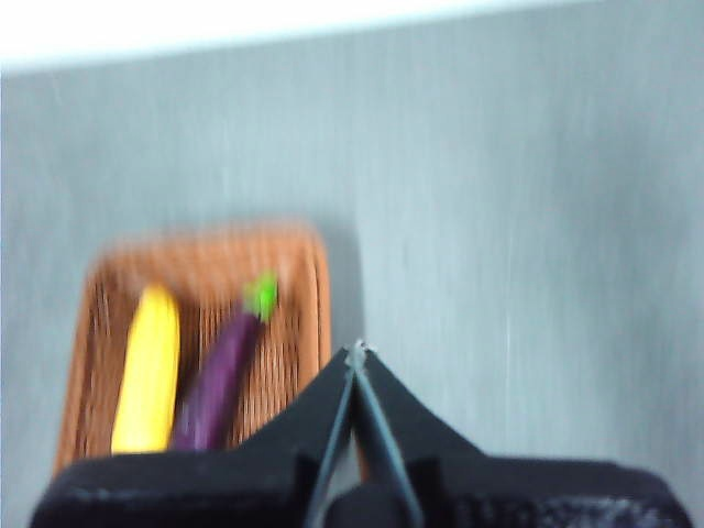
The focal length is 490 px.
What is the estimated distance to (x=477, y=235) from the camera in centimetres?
44.6

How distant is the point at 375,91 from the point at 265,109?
117 millimetres

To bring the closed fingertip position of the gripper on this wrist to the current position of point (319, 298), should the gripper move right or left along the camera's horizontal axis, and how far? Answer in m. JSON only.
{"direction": "left", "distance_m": 0.031}

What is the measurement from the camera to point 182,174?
1.645ft

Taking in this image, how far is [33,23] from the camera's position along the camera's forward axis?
531 millimetres

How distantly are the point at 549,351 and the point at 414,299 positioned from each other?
4.57 inches

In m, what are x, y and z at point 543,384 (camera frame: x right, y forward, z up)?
(0.144, 0.392, -0.096)

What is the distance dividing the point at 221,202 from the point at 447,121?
0.238 meters

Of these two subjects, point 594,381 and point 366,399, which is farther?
point 594,381

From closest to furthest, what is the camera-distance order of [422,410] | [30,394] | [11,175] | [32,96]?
[422,410], [30,394], [11,175], [32,96]

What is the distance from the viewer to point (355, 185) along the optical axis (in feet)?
1.571

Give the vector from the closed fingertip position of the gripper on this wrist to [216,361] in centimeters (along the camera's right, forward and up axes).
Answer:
(-10.8, 23.8, -4.8)

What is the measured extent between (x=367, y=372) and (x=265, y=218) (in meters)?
0.379

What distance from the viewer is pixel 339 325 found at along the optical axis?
16.77 inches

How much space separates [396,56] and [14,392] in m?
0.486

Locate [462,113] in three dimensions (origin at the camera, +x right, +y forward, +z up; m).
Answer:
(0.102, 0.499, 0.149)

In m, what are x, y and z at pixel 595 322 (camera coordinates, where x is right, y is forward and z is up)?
(0.191, 0.406, -0.049)

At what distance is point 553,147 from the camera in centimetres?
47.4

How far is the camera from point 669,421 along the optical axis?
1.224 ft

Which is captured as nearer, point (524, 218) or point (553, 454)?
point (553, 454)

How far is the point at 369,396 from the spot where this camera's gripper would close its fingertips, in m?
0.032

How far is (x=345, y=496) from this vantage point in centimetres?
7.4

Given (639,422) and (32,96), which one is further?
(32,96)

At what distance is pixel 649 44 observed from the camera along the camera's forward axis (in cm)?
51.0

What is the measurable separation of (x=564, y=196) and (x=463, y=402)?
0.209m

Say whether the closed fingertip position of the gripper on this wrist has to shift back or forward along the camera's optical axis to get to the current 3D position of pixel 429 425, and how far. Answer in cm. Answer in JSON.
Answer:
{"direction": "back", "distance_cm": 4.5}

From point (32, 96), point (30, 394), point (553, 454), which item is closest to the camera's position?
point (553, 454)
